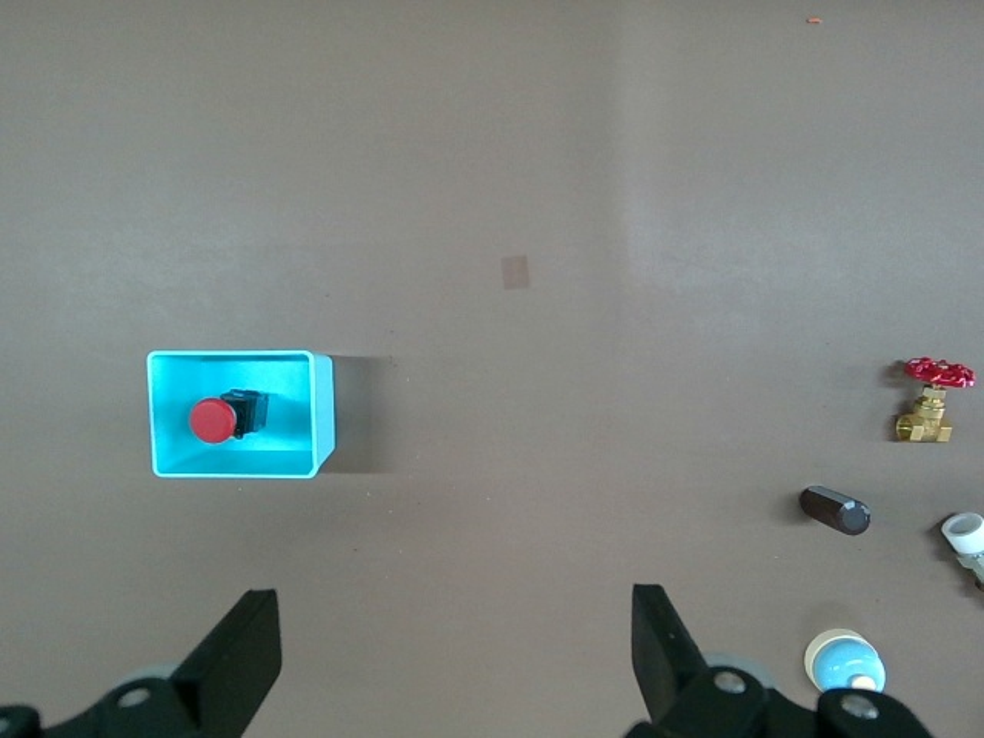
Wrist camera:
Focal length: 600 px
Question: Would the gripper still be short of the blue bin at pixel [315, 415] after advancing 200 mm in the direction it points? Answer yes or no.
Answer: Yes.

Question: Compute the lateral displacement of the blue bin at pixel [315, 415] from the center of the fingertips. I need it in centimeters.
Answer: Left 14.3 cm.

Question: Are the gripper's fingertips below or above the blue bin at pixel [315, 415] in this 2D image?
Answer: Below.

